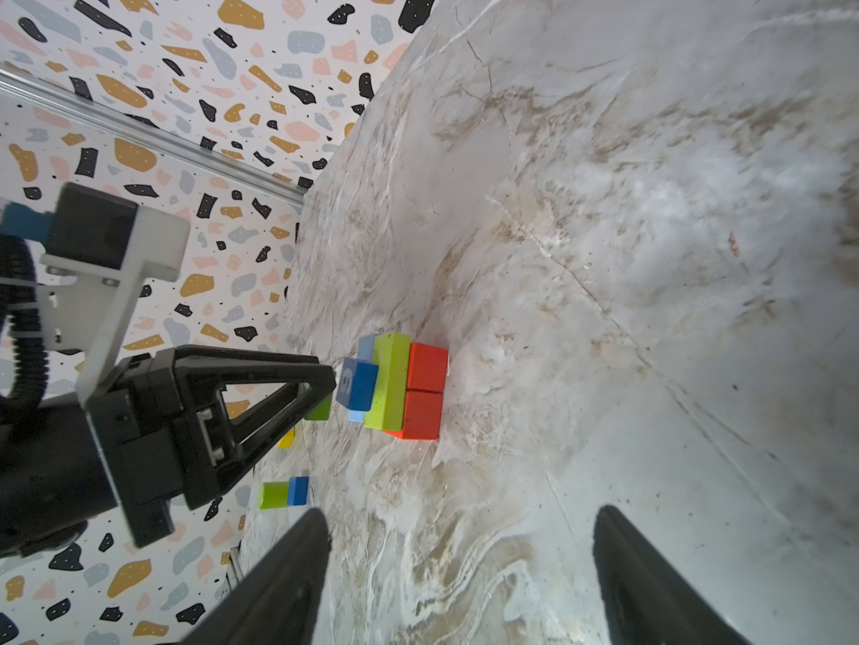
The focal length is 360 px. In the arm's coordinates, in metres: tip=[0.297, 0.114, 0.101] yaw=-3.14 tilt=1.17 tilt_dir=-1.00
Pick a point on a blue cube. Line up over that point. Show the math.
Blue cube: pixel (356, 384)
Spot straight below the gripper: (630, 512)
Error right in the image ≈ -0.145 m
Error up in the image ≈ 0.069 m
Image right, in the arm's axes = (cos(yaw), sin(yaw)) = (cos(-3.14), sin(-3.14)) = (-1.000, -0.002)
Image up, in the arm's axes = (-sin(yaw), cos(yaw)) = (0.002, -1.000)
Move = error right * image right + error up * image up = -0.145 * (-1.000, -0.002) + 0.069 * (0.002, -1.000) = (0.145, -0.069) m
Goal = tip + move = (0.297, 0.114) + (0.145, -0.069) = (0.442, 0.045) m
Distance to move = sqrt(0.145^2 + (-0.069)^2) = 0.161 m
Lined up before the move (within 0.02 m)? 0.161 >= 0.02, so no
